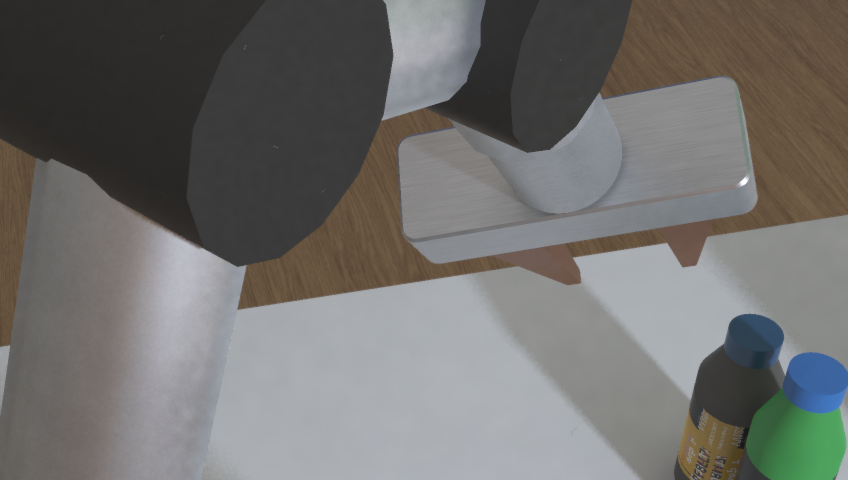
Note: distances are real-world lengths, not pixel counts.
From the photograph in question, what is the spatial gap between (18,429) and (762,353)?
1.544 ft

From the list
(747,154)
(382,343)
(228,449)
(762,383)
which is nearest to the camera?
(747,154)

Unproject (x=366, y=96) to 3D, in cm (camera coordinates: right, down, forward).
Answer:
(-1.4, -3.4, 31.8)

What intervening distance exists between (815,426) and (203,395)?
16.32 inches

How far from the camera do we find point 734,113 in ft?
1.709

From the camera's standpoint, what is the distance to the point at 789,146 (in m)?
2.693

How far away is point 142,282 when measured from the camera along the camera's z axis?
30.7 cm

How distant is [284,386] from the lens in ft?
2.745

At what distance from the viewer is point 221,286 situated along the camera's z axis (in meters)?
0.320

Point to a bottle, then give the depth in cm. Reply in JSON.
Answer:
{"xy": [799, 425], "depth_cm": 66.1}

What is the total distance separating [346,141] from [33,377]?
9.6cm

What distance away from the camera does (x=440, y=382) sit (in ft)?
2.774

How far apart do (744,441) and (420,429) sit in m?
0.196

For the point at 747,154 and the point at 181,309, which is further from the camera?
the point at 747,154

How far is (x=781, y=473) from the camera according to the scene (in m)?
0.674

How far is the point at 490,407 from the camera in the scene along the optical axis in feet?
2.725

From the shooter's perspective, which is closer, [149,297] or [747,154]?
[149,297]

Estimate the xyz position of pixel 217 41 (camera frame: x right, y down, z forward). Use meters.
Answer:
(-0.042, -0.040, 0.267)
